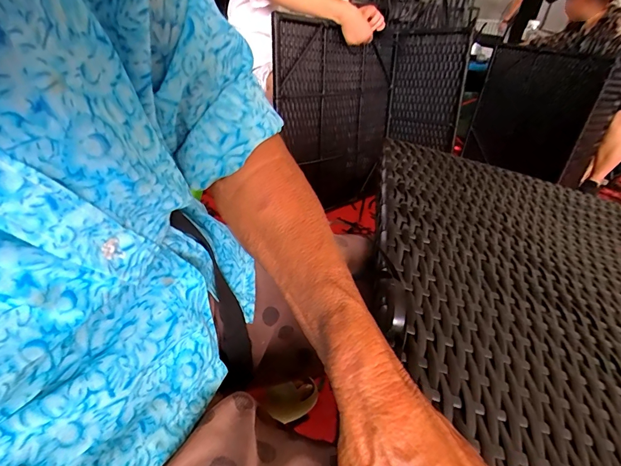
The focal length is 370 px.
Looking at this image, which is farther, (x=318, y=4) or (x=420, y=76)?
(x=420, y=76)

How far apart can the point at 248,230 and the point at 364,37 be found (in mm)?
1079

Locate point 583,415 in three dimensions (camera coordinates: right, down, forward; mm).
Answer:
(222, 148, 301)

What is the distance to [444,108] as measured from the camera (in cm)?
136.1

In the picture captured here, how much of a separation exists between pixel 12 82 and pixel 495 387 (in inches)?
14.07

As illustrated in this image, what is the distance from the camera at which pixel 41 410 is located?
18.7cm

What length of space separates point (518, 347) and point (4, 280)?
0.378m

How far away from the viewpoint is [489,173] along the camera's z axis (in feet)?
2.001

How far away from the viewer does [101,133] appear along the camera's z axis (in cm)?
16.9

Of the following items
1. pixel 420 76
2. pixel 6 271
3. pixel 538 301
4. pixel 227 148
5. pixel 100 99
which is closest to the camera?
pixel 6 271

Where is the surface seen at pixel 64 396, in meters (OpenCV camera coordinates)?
(-0.128, 0.085, 0.194)

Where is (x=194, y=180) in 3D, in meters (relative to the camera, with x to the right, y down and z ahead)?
(-0.082, -0.037, 0.260)

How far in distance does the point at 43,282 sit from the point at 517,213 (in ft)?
1.859

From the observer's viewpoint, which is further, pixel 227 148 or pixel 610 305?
pixel 610 305

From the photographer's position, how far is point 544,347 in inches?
13.71

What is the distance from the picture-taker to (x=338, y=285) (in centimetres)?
20.4

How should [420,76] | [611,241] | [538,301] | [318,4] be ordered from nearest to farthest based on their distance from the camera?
[538,301]
[611,241]
[318,4]
[420,76]

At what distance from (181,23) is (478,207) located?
45.5 centimetres

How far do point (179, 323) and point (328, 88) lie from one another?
3.757 feet

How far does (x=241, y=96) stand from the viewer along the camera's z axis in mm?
246

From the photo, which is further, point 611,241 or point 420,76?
point 420,76

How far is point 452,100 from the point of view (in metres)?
1.334

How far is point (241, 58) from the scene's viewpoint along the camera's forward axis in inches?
9.76
